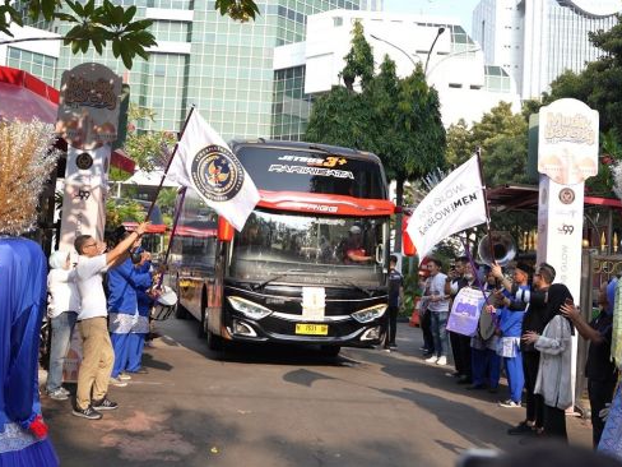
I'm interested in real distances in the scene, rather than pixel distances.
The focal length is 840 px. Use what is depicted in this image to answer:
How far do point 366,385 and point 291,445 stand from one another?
391cm

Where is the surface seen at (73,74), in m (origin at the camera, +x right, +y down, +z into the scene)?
(-2.73, -1.82, 9.70)

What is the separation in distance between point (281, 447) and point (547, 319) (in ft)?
9.54

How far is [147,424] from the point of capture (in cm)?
815

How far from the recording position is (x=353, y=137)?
29227 mm

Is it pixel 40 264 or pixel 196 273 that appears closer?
pixel 40 264

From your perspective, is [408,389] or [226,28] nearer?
[408,389]

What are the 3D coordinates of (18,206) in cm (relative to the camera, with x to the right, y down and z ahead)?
(-160, -15, 461)

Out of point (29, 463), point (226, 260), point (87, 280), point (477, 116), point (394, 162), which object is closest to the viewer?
point (29, 463)

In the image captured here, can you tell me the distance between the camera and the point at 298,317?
12400 mm

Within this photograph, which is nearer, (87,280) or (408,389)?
(87,280)

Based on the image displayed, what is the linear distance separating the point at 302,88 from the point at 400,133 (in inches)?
1795

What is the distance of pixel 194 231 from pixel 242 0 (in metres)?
10.4

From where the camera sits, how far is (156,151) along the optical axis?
118ft

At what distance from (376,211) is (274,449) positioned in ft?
20.9

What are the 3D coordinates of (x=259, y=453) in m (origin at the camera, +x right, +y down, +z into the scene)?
(-0.44, 1.88, 7.20)

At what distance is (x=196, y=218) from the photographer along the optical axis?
1701cm

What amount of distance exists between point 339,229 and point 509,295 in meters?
3.60

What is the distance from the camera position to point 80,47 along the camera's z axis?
268 inches

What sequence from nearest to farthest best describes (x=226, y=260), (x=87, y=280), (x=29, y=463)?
(x=29, y=463) < (x=87, y=280) < (x=226, y=260)

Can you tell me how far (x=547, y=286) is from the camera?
8.63 metres

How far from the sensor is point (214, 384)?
1062 centimetres

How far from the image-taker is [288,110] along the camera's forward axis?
74.8 metres
